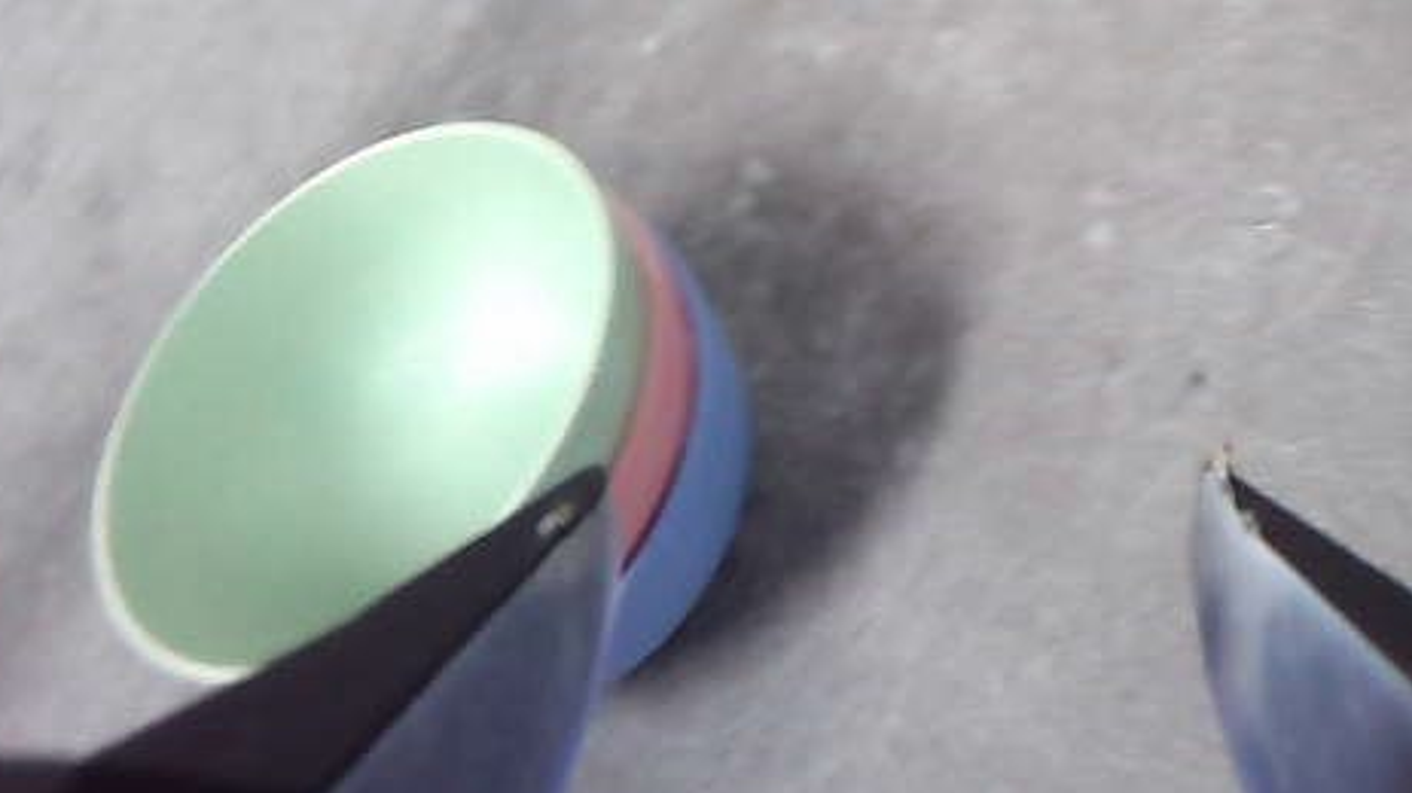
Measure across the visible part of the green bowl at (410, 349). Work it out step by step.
Actual span: about 14.3 cm
Edges: (96, 536), (615, 227)
Span in the image = sqrt((615 - 96)^2 + (536 - 227)^2) = 604 px
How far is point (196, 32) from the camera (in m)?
0.641
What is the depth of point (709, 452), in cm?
33.7
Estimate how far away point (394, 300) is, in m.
0.390
